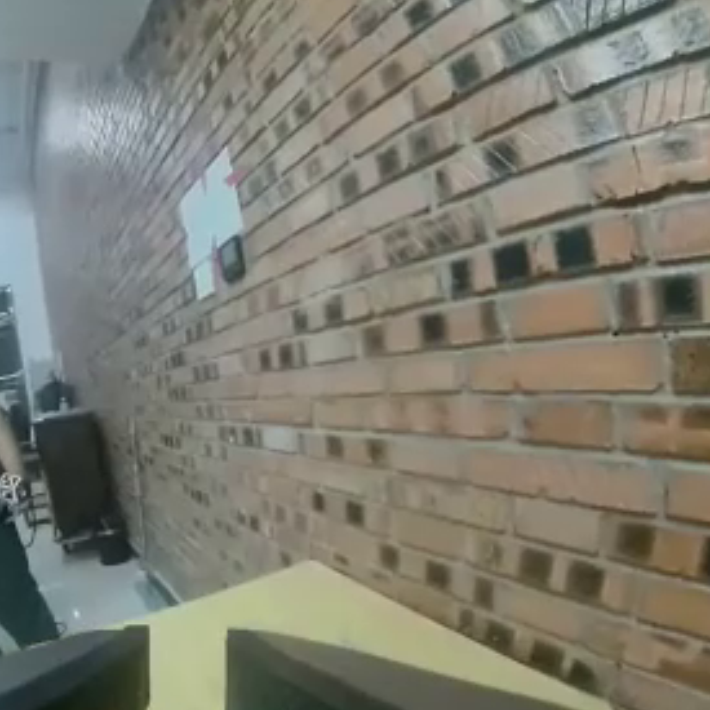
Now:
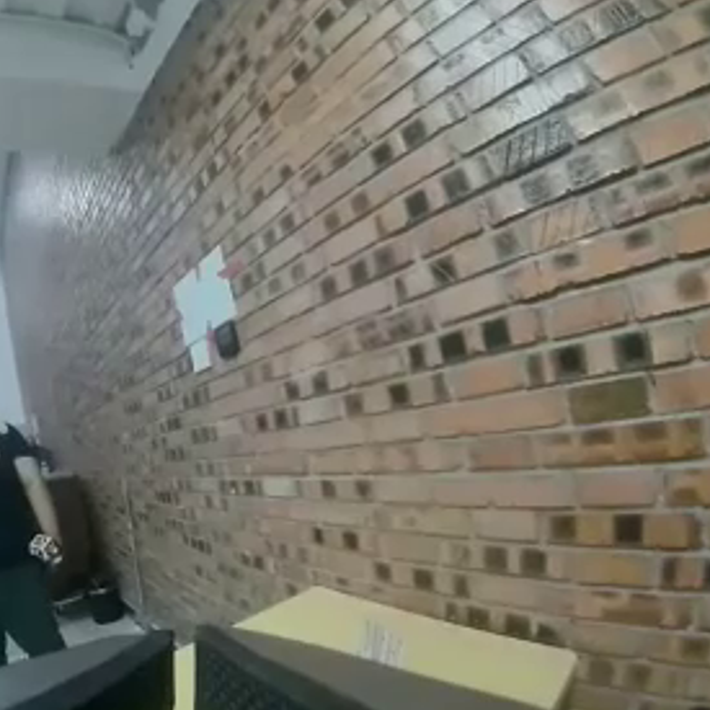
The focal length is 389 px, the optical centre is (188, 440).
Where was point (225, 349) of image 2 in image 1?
[230, 271]
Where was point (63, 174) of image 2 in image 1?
[82, 91]
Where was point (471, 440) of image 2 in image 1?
[526, 399]
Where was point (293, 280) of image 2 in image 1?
[307, 179]
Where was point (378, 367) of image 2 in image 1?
[408, 291]
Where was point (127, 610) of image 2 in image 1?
[133, 554]
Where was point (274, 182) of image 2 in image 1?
[289, 62]
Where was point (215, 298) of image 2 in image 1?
[221, 209]
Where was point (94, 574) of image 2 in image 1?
[104, 514]
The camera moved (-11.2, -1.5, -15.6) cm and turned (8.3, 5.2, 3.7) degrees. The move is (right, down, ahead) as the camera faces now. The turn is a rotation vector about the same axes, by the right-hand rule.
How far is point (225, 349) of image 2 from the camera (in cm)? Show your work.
In image 1: (230, 271)
Lens distortion: too large to triangulate
Depth by eye: about 109.6 cm
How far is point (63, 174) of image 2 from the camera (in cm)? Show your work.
In image 1: (82, 91)
Lens distortion: too large to triangulate
Depth by eye: about 217.1 cm
